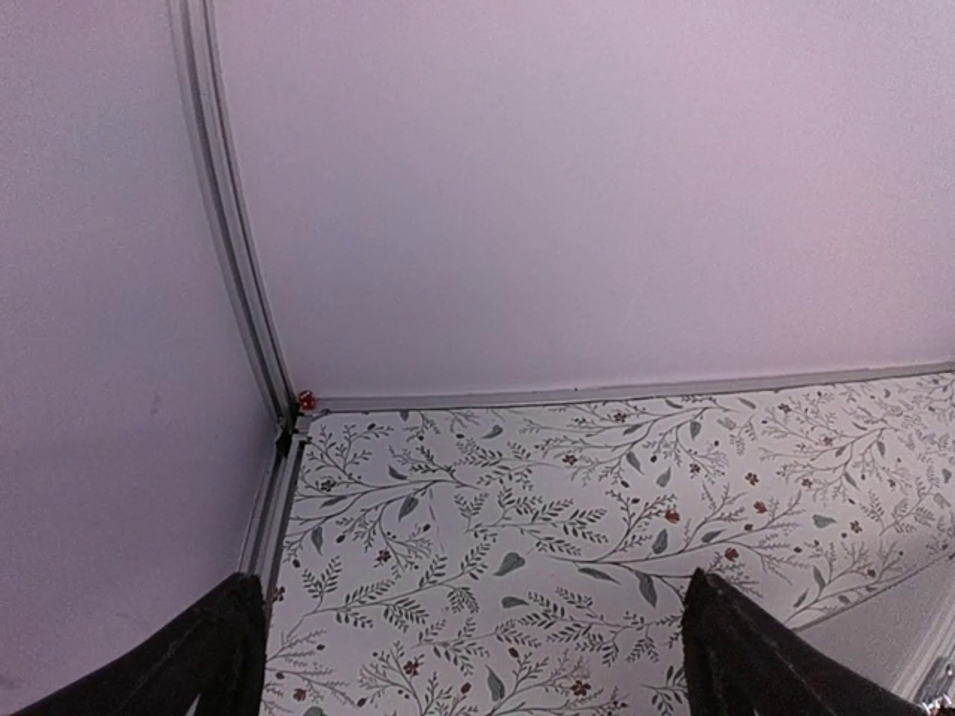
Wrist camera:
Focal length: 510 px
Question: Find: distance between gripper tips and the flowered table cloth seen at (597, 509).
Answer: Measured at the fingertips, my distance to the flowered table cloth seen at (597, 509) is 16.6 in.

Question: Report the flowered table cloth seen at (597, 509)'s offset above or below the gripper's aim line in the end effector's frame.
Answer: The gripper's vertical error to the flowered table cloth seen at (597, 509), expressed in its own frame, is 10.4 in down.

